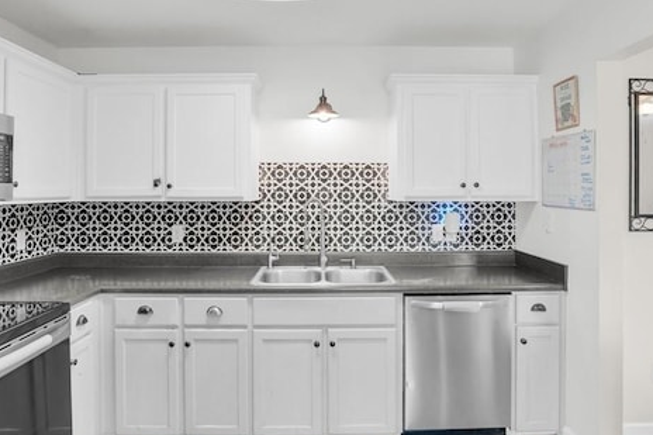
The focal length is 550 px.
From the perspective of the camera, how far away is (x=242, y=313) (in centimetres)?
289

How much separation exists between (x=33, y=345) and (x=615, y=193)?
2592 mm

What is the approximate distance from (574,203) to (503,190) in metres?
0.53

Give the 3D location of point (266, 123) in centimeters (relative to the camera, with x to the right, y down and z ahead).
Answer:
(-39, -62, 359)

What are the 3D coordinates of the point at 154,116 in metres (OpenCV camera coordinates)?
(-1.02, -0.60, 3.22)

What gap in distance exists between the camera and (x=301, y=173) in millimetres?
3609

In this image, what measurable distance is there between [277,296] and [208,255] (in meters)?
0.86

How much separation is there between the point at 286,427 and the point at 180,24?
2.29 m

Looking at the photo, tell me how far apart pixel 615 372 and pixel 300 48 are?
2558 millimetres

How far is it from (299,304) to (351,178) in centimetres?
106

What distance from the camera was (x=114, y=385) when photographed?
114 inches

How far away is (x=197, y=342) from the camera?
9.48 ft

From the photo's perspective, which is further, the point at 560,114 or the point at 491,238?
the point at 491,238

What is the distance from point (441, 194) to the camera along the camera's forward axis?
330 cm

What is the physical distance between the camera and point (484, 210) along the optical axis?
363 cm

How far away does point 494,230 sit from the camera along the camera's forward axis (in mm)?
3642

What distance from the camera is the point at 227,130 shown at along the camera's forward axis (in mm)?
3222

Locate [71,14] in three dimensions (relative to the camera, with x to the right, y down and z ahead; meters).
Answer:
(-1.37, -1.09, 2.92)

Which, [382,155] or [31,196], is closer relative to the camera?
[31,196]

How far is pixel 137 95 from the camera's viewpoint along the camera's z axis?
10.6ft

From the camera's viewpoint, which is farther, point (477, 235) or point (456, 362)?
point (477, 235)
